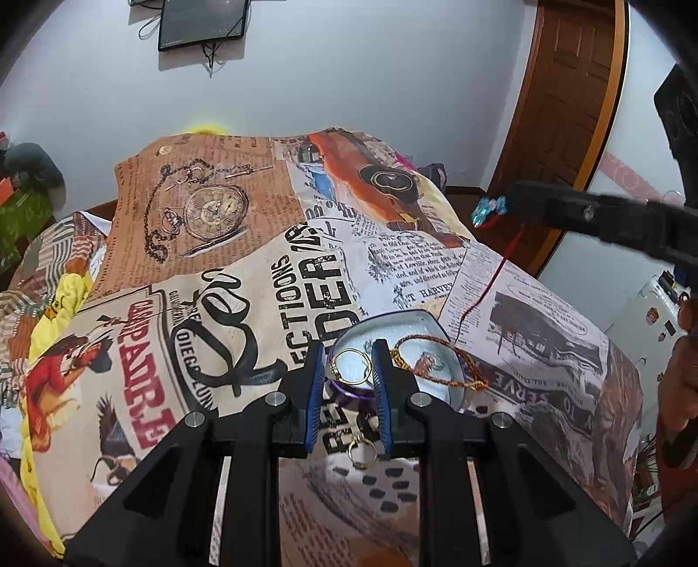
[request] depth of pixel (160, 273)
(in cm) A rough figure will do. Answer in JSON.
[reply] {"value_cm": 35}
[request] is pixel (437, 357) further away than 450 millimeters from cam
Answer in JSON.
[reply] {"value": false}
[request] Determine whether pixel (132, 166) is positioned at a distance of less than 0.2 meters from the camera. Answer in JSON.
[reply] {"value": false}
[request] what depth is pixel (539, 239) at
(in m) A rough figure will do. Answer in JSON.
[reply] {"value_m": 1.51}
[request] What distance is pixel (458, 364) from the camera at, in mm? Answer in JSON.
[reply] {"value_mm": 180}
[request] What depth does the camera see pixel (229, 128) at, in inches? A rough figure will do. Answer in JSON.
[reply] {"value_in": 42}
